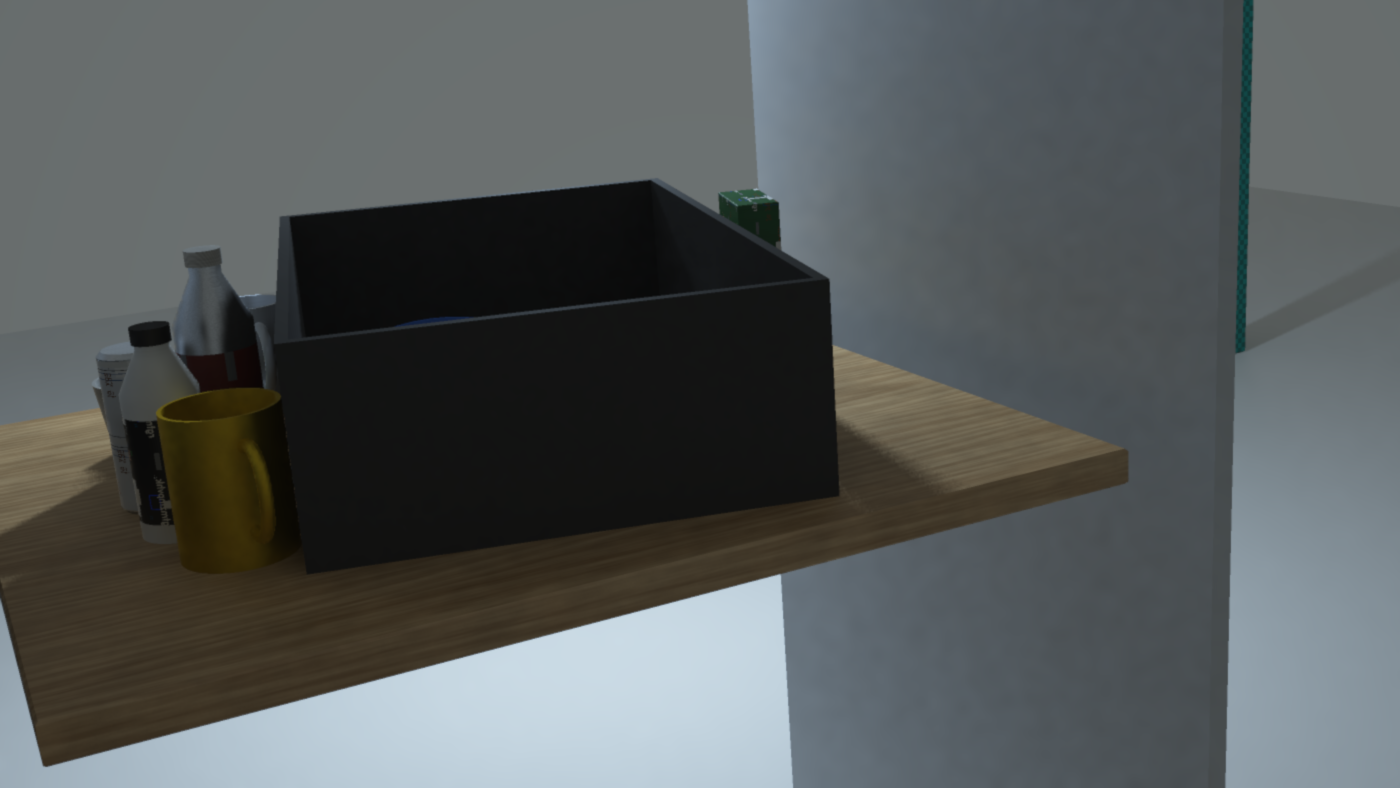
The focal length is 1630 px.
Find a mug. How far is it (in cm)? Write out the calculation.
Pixel: (229, 480)
Endpoints: (169, 489), (291, 472)
Size in pixels = sqrt((291 - 169)^2 + (489 - 472)^2) = 123 px
True size ≈ 8.6 cm
Depth = focal length * true size / size in pixels = 1630 * 8.6 / 123 = 114.0 cm
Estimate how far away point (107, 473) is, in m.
1.430
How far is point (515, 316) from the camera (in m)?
1.150
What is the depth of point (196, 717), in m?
1.002
